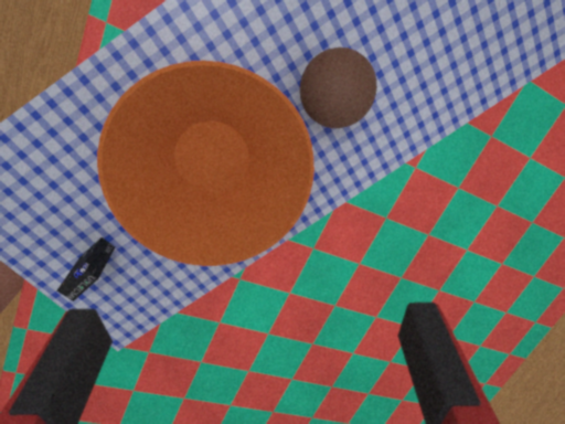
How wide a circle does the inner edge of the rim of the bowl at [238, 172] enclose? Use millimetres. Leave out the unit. 142
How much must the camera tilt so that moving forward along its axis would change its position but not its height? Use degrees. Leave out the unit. 64
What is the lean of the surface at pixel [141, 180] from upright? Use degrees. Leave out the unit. 40
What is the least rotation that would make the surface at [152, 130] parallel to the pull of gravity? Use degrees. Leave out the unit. 41
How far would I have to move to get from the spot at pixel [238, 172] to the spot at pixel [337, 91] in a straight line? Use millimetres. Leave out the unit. 108
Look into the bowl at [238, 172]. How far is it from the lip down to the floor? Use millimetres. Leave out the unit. 48
